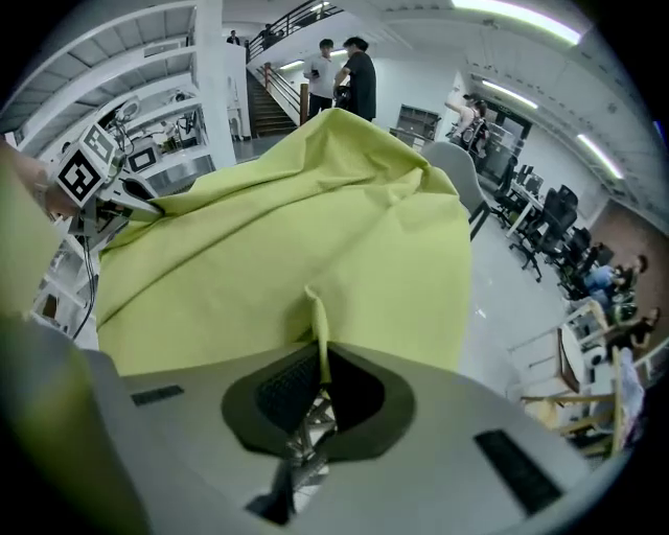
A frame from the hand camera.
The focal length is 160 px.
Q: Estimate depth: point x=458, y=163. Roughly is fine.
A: around 0.61 meters
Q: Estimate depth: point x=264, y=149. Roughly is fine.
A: around 1.93 meters
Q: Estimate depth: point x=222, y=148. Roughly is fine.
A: around 1.22 meters
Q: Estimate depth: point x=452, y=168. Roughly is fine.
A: around 0.64 meters
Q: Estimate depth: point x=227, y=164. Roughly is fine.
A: around 1.38 meters
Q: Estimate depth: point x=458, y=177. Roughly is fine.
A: around 0.63 meters
